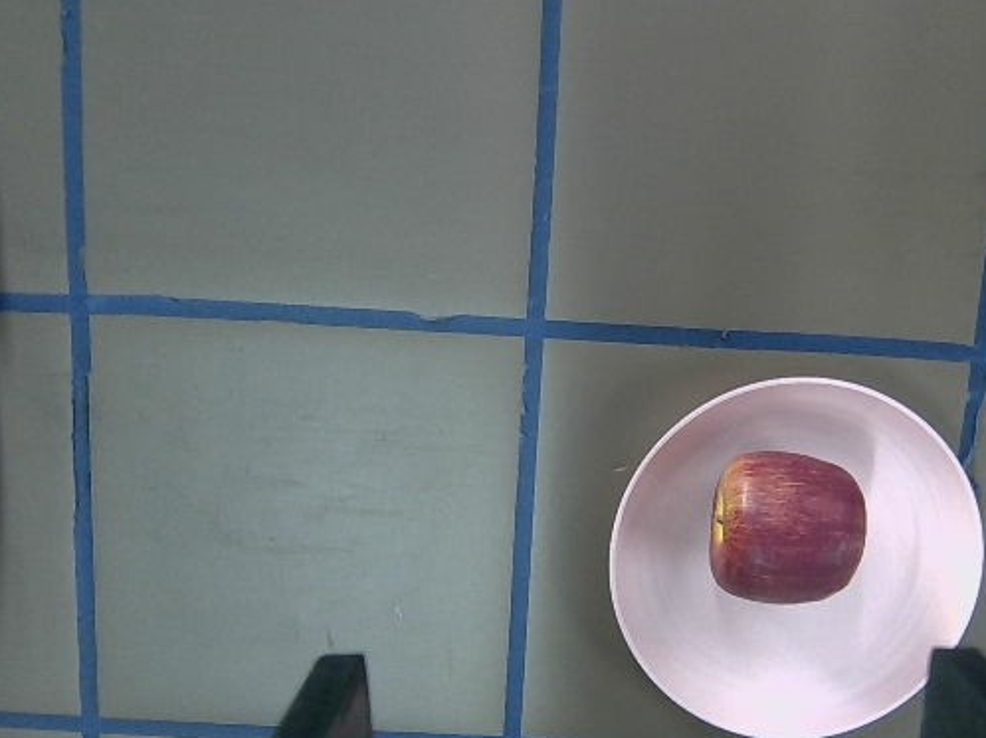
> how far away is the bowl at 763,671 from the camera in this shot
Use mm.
513 millimetres
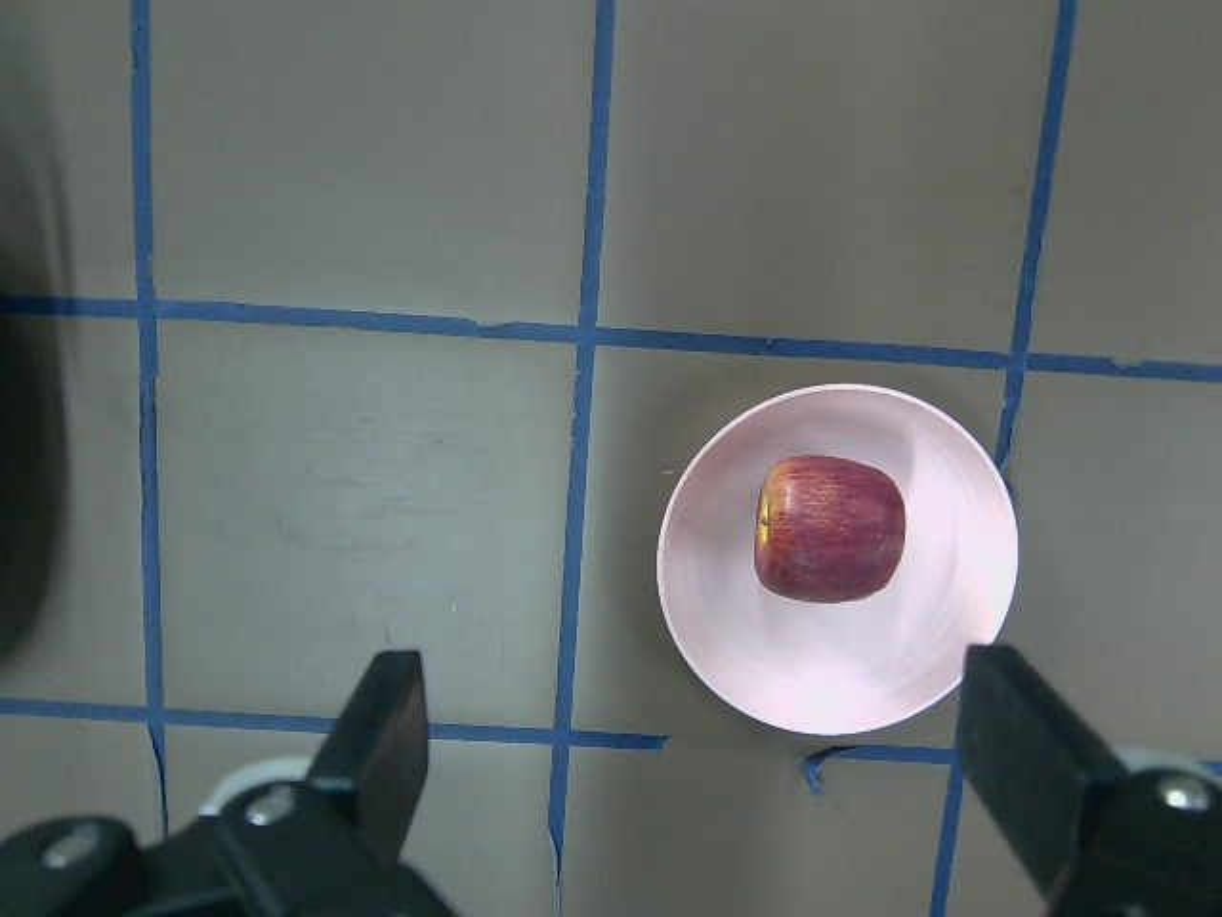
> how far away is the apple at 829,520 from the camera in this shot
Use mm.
426 millimetres
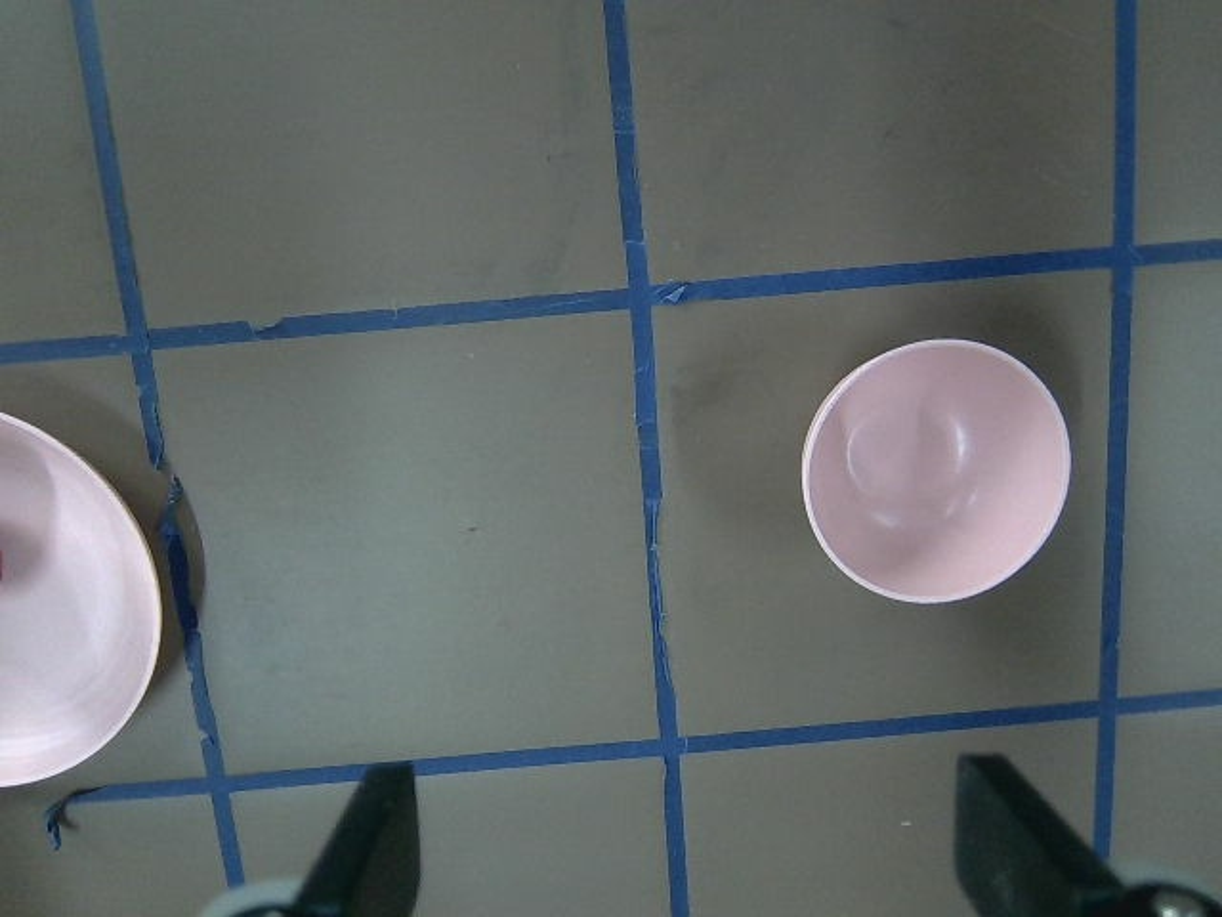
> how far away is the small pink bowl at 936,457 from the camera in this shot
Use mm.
434 millimetres
